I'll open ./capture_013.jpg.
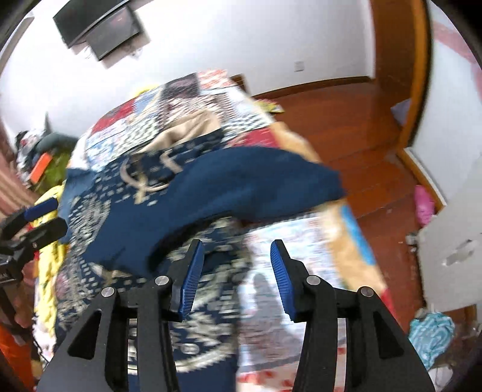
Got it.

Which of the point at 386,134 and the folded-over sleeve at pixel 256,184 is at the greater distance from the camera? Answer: point at 386,134
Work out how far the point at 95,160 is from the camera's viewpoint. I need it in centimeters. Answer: 55.7
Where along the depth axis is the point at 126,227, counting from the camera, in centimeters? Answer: 28.9
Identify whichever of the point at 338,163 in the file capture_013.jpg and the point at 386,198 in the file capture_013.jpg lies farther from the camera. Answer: point at 338,163 in the file capture_013.jpg
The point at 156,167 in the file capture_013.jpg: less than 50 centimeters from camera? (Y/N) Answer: Y.
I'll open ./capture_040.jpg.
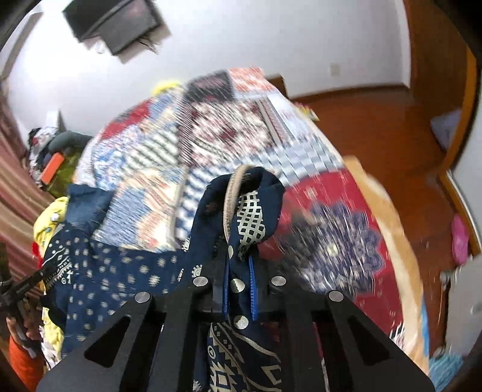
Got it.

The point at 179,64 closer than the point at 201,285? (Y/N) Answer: N.
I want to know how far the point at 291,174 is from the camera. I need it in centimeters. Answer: 25.2
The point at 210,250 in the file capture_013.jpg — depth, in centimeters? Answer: 19.1
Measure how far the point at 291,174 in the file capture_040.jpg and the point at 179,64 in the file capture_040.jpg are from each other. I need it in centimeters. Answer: 122.2
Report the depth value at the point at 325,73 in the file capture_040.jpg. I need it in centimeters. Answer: 105.3
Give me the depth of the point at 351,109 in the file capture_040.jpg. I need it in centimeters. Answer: 104.9
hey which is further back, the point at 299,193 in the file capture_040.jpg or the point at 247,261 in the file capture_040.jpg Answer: point at 299,193 in the file capture_040.jpg
